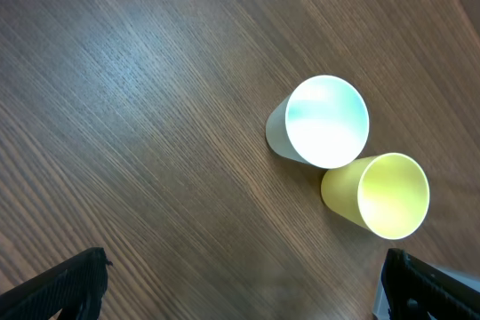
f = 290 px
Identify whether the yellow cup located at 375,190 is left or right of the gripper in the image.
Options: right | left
right
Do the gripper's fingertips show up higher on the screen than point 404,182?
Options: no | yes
no
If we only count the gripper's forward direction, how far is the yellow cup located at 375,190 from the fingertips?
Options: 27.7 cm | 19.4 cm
19.4 cm
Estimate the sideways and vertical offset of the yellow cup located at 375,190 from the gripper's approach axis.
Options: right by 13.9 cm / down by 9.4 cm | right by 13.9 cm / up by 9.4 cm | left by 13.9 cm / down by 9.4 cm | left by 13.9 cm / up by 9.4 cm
right by 13.9 cm / down by 9.4 cm
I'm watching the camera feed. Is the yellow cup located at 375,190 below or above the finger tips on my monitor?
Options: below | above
above
